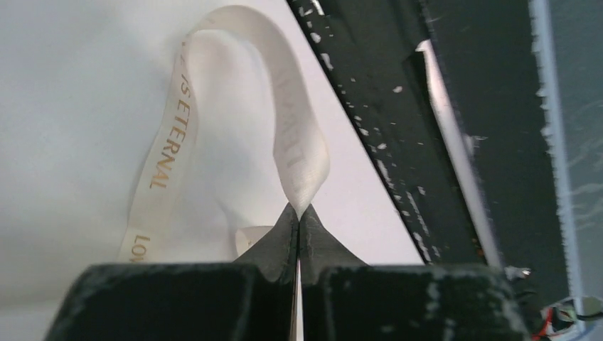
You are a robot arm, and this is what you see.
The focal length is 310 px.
Question: I want to know how far the ribbon located at [161, 166] is from the camera. I need it in cm. No need to be exact. Digits only.
Answer: 19

Question: Along the viewing direction, how far away is the black base rail located at [384, 99] in cm? No need to be exact. Digits only.
Answer: 19

Question: please estimate depth for the white table located at [64, 106]
I need it in cm. No need to be exact. Digits only.
Answer: 17

Question: how far between the ribbon located at [161, 166] and the white table located at [64, 106]
I need it in cm. No need to be exact. Digits only.
Answer: 6

Question: How far is pixel [157, 250] from me, looking through this camera in cm? No need to be exact. Digits only.
Answer: 22

Question: Depth-wise, pixel [62, 290] or pixel [568, 47]: which comes first?
Answer: pixel [568, 47]

